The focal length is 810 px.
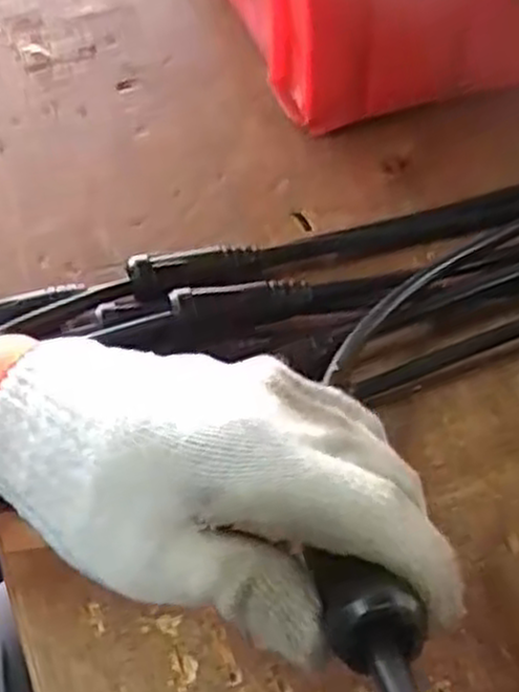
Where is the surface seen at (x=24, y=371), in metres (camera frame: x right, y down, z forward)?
(-0.075, 0.009, 0.264)

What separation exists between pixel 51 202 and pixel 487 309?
296 millimetres

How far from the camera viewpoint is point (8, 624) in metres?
0.464

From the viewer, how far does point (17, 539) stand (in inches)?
16.14

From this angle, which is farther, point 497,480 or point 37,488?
point 497,480

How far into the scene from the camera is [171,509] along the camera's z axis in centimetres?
23.4

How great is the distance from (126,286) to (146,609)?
7.53 inches

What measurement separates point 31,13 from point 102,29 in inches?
2.55

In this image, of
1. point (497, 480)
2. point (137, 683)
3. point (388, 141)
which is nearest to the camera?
point (137, 683)

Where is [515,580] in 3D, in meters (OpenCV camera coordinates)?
(0.125, 0.115, 0.381)

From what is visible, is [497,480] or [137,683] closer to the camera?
[137,683]

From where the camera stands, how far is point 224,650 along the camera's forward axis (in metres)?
0.366

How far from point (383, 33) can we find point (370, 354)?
234 mm

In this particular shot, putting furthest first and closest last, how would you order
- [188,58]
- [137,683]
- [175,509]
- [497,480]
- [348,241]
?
1. [188,58]
2. [348,241]
3. [497,480]
4. [137,683]
5. [175,509]

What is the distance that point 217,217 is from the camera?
21.97 inches

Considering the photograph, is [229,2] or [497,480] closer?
[497,480]

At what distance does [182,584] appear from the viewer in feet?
0.773

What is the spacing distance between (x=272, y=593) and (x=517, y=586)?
0.193m

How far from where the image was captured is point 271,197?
56.8 cm

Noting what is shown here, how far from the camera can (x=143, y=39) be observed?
2.263 ft

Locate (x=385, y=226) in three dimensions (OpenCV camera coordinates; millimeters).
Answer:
(80, -73, 525)

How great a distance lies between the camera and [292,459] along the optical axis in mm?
228

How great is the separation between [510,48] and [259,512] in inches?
19.77
